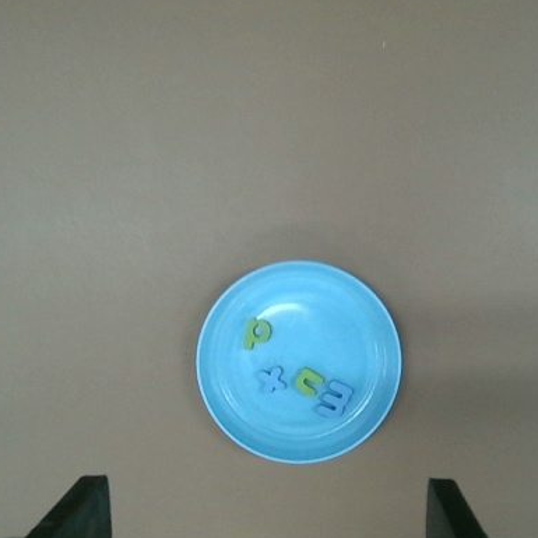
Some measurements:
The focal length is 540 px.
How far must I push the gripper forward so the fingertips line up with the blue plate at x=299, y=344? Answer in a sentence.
Measured along the approach axis, the fingertips are short of the blue plate at x=299, y=344 by 0.382 meters.
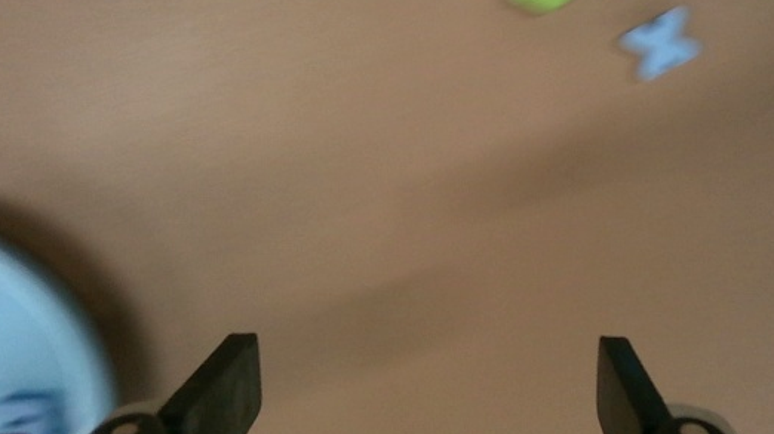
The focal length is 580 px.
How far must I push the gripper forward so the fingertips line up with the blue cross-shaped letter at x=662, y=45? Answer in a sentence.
Measured along the approach axis, the fingertips are short of the blue cross-shaped letter at x=662, y=45 by 0.097 meters.
